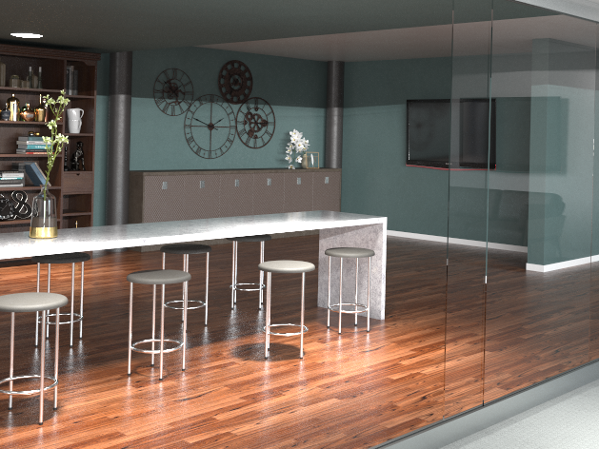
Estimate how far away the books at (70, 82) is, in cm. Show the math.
Edge pixels: (71, 64), (70, 95)
Physical size: about 29.7 cm
Size in the image = sqrt((71 - 70)^2 + (95 - 64)^2) = 31 px
Focal length: about 840 px
Depth = focal length * physical size / size in the image = 840 * 29.7 / 31 = 804.8 cm
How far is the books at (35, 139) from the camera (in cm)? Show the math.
Edge pixels: (17, 139), (48, 139)
Physical size: about 28.9 cm
Size in the image = 48 - 17 = 31 px
Depth = focal length * physical size / size in the image = 840 * 28.9 / 31 = 783.1 cm
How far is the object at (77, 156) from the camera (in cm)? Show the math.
Edge pixels: (77, 141), (77, 171)
Physical size: about 29.2 cm
Size in the image = 171 - 141 = 30 px
Depth = focal length * physical size / size in the image = 840 * 29.2 / 30 = 817.6 cm
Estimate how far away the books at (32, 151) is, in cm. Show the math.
Edge pixels: (15, 151), (46, 152)
Physical size: about 28.7 cm
Size in the image = sqrt((46 - 15)^2 + (152 - 151)^2) = 31 px
Depth = focal length * physical size / size in the image = 840 * 28.7 / 31 = 777.7 cm
